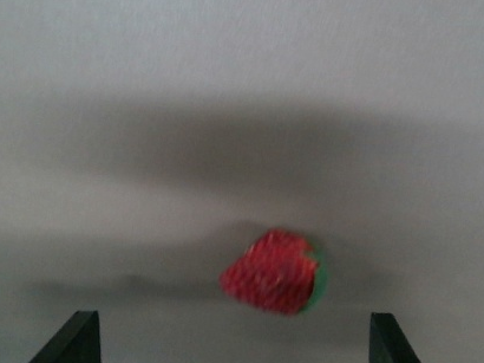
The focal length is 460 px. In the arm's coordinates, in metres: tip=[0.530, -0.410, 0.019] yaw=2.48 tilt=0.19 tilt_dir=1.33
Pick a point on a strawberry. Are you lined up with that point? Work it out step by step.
Strawberry: at (278, 277)
Where the gripper would land: (235, 304)
Error right in the image ≈ 0.016 m
Error up in the image ≈ 0.012 m
Image right, in the arm's axes = (cos(yaw), sin(yaw)) = (cos(2.48), sin(2.48)) = (-0.789, 0.614)
Image up, in the arm's axes = (-sin(yaw), cos(yaw)) = (-0.614, -0.789)
Move = error right × image right + error up × image up = 0.016 × (-0.789, 0.614) + 0.012 × (-0.614, -0.789) = (-0.020, 0.000) m
Target = tip + move = (0.530, -0.410) + (-0.020, 0.000) = (0.510, -0.410) m
Length of the move = √((-0.020)² + 0.000²) = 0.02000 m
Lined up (within 0.02 m)? 0.02000 ≥ 0.02, so no
